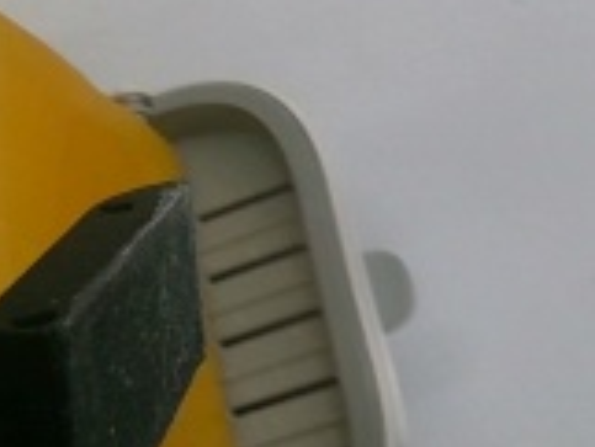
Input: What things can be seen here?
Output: A grey slotted tray, a yellow-orange object, a dark block and a pale surface.
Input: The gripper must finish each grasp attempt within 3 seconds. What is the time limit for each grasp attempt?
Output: Each grasp attempt must finish within 3 seconds.
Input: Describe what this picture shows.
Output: A close, slightly blurry view shows a grey slotted tray on a pale surface, partly hidden by a smooth yellow-orange object and a dark, rough-faced block at the left.
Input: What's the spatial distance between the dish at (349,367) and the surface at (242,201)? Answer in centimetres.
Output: 5.2 cm
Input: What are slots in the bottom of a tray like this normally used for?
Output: Letting water drain away
